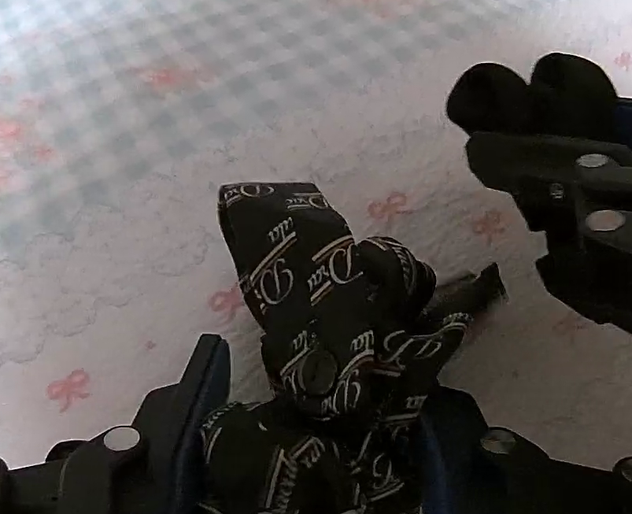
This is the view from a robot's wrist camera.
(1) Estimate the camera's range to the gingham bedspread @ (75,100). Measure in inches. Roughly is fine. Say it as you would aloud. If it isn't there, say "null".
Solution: eight inches
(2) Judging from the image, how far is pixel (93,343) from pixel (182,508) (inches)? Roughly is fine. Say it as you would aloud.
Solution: four inches
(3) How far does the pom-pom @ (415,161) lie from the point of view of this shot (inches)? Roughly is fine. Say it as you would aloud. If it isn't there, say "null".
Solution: null
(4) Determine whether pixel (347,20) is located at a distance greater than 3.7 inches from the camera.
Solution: yes
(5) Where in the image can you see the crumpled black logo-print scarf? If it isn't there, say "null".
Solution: (312,415)
